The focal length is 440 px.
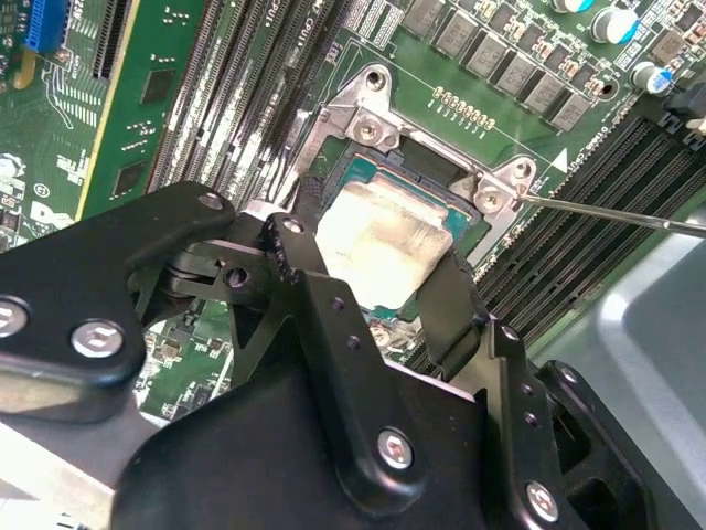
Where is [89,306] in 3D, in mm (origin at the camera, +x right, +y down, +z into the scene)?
(-38, 6, 63)

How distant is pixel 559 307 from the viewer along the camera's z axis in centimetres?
17.3

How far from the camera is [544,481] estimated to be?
0.232 ft

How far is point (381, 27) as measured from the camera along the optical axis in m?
0.120

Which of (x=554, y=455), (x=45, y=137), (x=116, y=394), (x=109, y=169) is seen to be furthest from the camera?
(x=45, y=137)

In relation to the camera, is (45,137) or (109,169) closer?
(109,169)

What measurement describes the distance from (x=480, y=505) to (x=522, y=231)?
0.107 meters

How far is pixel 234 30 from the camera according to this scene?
4.73 inches

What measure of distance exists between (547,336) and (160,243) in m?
0.158

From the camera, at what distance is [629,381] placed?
0.149 metres

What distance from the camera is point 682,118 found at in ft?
0.394

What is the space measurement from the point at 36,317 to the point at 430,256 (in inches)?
4.54

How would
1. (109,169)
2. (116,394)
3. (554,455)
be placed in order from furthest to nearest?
(109,169) > (554,455) > (116,394)

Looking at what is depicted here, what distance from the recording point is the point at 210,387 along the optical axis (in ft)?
0.670

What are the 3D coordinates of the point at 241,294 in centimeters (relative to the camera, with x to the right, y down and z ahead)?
(-2.6, 0.7, 10.3)

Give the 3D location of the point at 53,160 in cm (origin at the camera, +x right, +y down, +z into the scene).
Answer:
(-9.9, -3.4, 14.4)

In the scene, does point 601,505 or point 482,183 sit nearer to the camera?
point 601,505

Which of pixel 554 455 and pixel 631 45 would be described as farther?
pixel 631 45

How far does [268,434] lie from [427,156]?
4.07 inches

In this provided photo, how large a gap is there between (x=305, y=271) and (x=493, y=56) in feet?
0.272

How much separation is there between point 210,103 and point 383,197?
0.060 meters

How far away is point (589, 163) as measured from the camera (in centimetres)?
14.1

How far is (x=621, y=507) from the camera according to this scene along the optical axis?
3.30 inches
